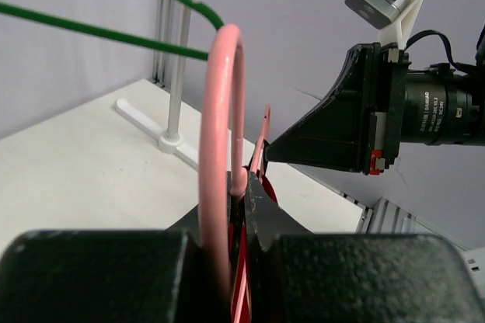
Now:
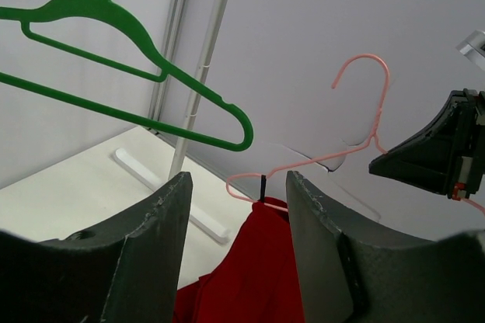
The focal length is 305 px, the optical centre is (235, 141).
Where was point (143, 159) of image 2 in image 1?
[146, 110]
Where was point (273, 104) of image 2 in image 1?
[277, 42]
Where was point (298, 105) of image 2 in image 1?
[305, 40]
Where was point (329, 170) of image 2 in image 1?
hidden
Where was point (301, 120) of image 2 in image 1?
[309, 57]
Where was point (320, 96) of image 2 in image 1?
[328, 27]
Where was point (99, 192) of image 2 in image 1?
[100, 141]
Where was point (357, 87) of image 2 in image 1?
hidden
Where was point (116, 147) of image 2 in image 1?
[118, 98]
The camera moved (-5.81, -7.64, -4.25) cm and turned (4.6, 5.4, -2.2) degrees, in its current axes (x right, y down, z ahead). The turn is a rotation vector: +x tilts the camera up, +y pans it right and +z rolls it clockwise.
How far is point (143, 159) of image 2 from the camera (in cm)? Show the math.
Same point in image 1: (146, 110)
Lens distortion: small
Without the rotation = (146, 110) rotated by (-4.6, -5.4, 2.2) degrees = (115, 130)
Shift in y = 130 − 159 = -29 px
Pixels from centre = 130 − 141 = -11 px
Depth = (focal length × move down − pixels from centre × move ahead) ÷ shift = (305 × (-7.64) − (-11) × (-4.25)) ÷ (-29) = (-2330.2 − 46.75) ÷ (-29) = -2376.95 ÷ (-29) = 82.0 cm
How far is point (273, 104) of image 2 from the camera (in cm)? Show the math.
Same point in image 1: (277, 42)
Lens distortion: small
Without the rotation = (277, 42) rotated by (-4.6, -5.4, 2.2) degrees = (251, 70)
Shift in y = 70 − 104 = -34 px
Pixels from centre = 70 − 141 = -71 px
Depth = (focal length × move down − pixels from centre × move ahead) ÷ shift = (305 × (-7.64) − (-71) × (-4.25)) ÷ (-34) = (-2330.2 − 301.75) ÷ (-34) = -2631.95 ÷ (-34) = 77.4 cm
